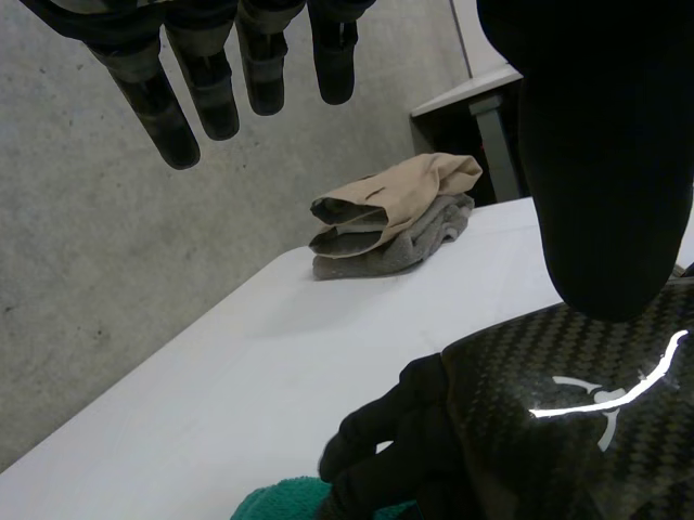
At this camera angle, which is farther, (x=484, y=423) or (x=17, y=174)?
(x=17, y=174)

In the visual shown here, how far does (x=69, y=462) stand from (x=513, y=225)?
0.62 m

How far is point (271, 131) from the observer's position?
1.00m

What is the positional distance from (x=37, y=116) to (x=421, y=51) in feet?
5.55

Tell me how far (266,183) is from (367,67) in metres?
0.73

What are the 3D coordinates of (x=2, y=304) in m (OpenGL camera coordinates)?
(-0.438, -0.052, -0.535)

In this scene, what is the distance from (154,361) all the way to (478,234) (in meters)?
0.53

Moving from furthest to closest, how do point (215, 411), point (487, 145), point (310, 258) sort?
point (487, 145) > point (310, 258) > point (215, 411)

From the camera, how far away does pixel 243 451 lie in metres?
0.37

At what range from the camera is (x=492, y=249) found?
0.56m

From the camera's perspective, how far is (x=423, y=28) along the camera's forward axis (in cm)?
197.1

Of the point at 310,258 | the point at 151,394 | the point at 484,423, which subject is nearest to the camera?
the point at 484,423

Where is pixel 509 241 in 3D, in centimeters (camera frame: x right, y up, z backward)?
(21.4, 3.0, -56.4)

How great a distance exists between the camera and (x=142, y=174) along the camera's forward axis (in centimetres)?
71.8

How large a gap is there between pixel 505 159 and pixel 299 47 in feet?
2.86

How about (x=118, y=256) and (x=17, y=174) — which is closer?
(x=17, y=174)

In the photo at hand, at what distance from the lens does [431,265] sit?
22.88 inches

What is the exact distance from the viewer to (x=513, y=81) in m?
1.50

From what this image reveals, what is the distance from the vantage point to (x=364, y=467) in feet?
0.48

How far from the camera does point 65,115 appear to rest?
626 mm

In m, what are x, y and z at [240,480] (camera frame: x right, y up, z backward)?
(-0.086, -0.173, -0.336)

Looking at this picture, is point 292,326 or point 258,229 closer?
point 292,326

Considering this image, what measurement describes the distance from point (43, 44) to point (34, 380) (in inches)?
18.83
